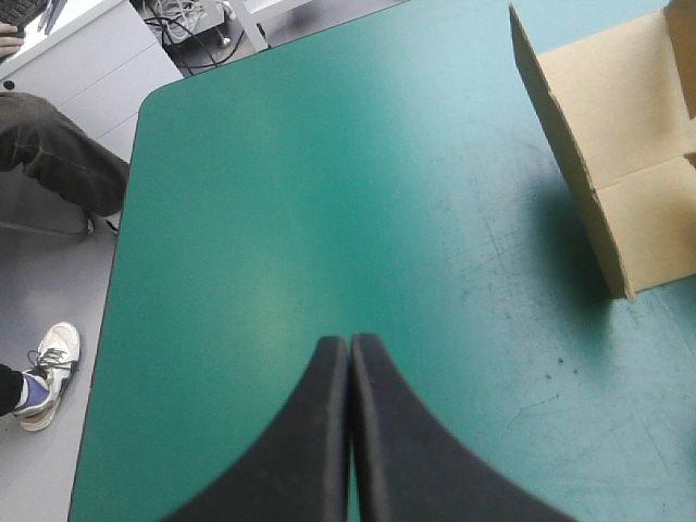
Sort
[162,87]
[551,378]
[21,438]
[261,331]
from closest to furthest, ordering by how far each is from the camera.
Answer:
[551,378]
[261,331]
[162,87]
[21,438]

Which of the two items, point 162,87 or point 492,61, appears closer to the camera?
point 492,61

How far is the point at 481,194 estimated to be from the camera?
43.3 cm

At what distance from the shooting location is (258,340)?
422 millimetres

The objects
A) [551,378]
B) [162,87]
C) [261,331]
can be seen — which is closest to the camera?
[551,378]

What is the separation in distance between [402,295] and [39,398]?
1.38 m

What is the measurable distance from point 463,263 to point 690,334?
0.15 meters

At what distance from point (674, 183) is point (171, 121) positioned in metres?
0.49

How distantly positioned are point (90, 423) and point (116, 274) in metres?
0.14

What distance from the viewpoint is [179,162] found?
1.861ft

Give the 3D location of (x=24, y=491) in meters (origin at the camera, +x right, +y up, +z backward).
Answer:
(-0.824, -0.664, -1.400)

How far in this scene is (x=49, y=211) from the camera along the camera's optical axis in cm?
193.3

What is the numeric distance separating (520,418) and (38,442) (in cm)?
153.2

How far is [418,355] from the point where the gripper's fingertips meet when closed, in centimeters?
26.7

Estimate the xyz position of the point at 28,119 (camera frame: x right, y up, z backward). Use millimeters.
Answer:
(-707, 259, -1222)

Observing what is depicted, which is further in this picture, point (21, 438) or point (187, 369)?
point (21, 438)

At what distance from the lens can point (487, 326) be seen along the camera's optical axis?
0.37m

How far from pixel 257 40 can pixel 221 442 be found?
1.71 meters

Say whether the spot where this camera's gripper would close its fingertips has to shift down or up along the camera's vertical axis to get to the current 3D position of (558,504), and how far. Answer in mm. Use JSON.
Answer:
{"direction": "down", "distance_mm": 121}

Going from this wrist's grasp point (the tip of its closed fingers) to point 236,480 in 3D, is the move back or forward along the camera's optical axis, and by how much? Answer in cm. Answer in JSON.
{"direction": "back", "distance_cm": 5.3}

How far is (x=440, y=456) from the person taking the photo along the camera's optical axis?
72 mm

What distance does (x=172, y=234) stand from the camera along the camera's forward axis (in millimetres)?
514

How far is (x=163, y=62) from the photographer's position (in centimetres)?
155.9

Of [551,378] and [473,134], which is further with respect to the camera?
[473,134]

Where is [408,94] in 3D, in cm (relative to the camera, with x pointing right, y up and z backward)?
(6.2, 13.5, -51.9)

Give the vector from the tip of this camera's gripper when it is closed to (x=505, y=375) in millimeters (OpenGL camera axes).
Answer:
(104, -61, -232)

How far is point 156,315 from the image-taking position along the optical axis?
0.47 m
